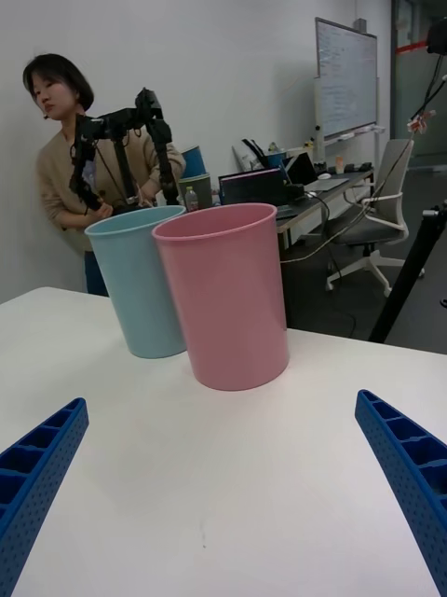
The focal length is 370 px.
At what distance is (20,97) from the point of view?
4.867 ft

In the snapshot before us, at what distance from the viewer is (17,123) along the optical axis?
1489mm

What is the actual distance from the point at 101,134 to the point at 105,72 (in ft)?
2.772

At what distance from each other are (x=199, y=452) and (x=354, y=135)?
3.868m

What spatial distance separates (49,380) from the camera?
23.57 inches

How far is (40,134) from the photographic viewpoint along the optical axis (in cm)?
156.2

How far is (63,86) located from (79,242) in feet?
2.055

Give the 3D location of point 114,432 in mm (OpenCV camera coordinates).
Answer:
(-133, 165, 460)

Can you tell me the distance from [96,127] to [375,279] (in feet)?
6.748

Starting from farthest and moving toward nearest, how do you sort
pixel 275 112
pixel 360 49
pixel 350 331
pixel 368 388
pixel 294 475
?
1. pixel 360 49
2. pixel 275 112
3. pixel 350 331
4. pixel 368 388
5. pixel 294 475

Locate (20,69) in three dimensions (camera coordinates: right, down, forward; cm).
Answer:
(-80.3, -93.6, 146.1)

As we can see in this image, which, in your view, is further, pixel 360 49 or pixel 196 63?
pixel 360 49

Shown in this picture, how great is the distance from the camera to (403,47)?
4830mm

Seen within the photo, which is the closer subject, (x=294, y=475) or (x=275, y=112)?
(x=294, y=475)

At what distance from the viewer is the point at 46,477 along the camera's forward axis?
11.4 cm

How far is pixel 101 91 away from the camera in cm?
174.5

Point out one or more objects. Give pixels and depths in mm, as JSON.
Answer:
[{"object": "pink bin", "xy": [229, 295], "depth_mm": 438}, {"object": "light blue bin", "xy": [140, 280], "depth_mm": 548}]

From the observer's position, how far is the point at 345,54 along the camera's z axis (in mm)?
3371
